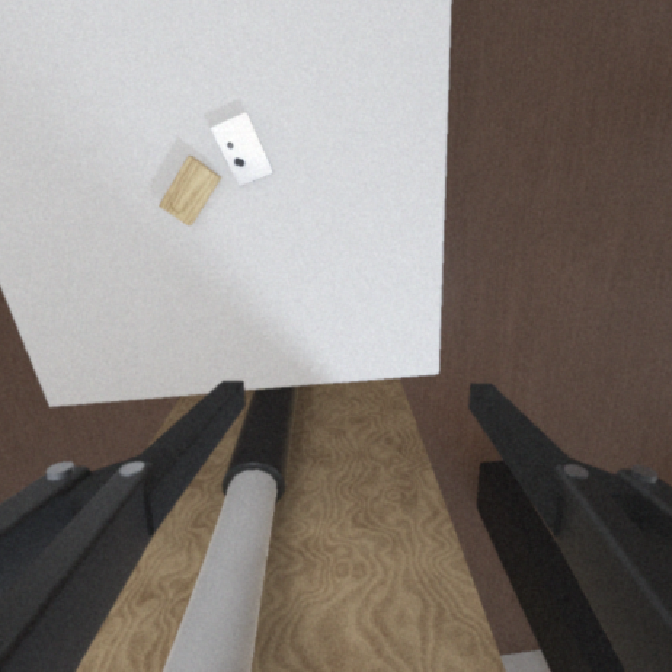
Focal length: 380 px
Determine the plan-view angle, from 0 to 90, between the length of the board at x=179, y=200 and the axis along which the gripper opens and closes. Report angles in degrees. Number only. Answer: 53
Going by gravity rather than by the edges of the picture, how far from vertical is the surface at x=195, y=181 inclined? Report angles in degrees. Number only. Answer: 90
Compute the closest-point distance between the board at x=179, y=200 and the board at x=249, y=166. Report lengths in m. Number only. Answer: 0.014
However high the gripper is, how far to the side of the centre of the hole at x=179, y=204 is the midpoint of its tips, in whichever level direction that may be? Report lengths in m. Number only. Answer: 0.174
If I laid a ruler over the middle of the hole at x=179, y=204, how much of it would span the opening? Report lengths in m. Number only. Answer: 0.017
